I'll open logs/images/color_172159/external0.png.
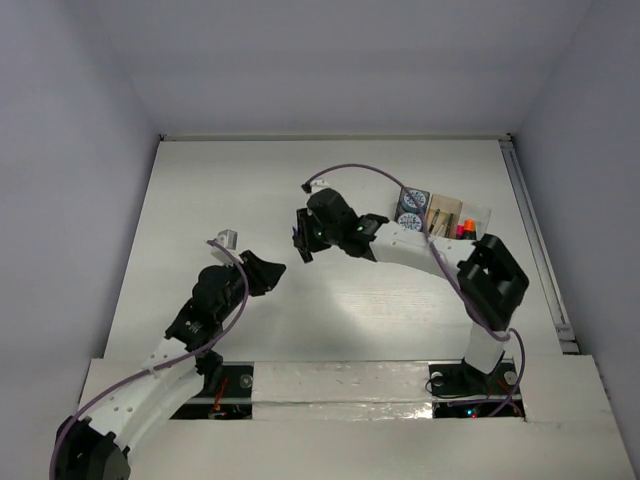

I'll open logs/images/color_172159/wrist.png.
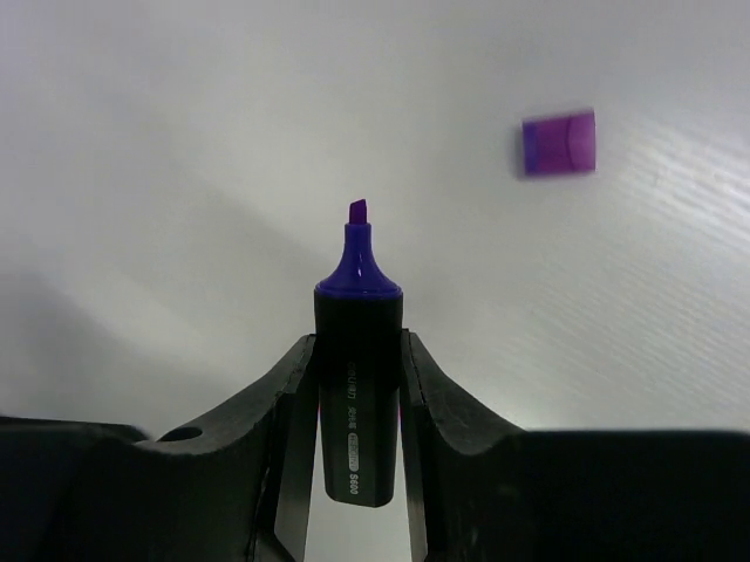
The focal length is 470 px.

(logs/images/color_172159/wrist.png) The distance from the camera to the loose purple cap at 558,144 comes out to 19.8 cm.
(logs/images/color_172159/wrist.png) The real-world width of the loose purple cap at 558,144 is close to 2.9 cm.
